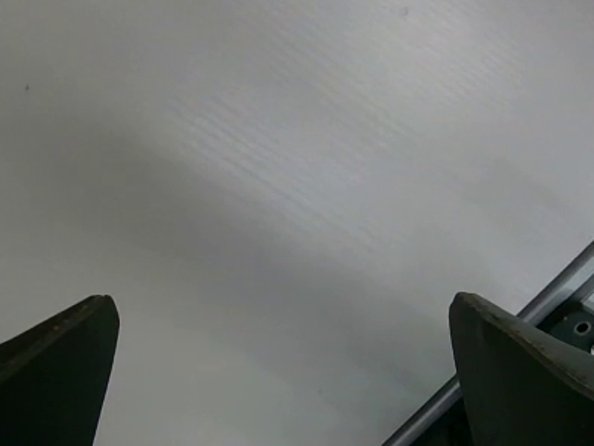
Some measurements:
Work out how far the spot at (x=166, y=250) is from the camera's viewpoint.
About 0.327 m.
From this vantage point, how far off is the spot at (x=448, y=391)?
About 0.381 m.
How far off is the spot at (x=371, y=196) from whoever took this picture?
About 0.315 m.
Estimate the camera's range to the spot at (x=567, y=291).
About 0.346 m.
